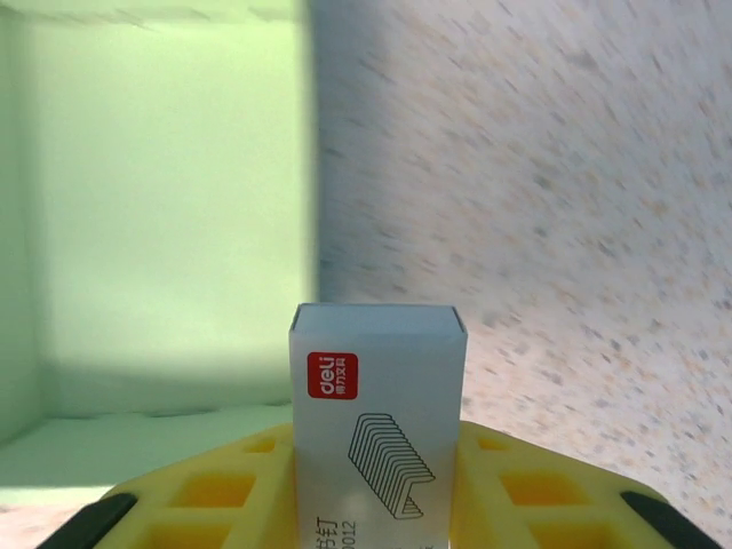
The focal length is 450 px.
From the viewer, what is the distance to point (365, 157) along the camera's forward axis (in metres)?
0.158

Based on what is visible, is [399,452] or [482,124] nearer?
[399,452]

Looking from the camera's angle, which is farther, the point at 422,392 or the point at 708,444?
the point at 708,444

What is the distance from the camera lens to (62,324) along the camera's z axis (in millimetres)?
162

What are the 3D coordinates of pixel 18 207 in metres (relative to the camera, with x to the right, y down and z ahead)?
(-0.125, -0.026, 0.159)

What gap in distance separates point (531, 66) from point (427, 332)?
0.126m

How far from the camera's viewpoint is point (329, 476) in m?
0.079

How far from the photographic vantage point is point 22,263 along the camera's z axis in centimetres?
16.1

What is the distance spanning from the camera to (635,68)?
156 millimetres

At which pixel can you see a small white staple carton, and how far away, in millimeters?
(378, 389), 75 millimeters

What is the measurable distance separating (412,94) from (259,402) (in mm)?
124

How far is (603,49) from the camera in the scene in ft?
0.510

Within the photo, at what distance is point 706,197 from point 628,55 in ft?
0.190

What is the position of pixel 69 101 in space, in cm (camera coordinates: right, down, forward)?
(-10.5, -6.3, 15.6)

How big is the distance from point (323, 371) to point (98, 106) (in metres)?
0.142

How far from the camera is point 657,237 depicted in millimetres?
161

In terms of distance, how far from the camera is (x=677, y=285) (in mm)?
162
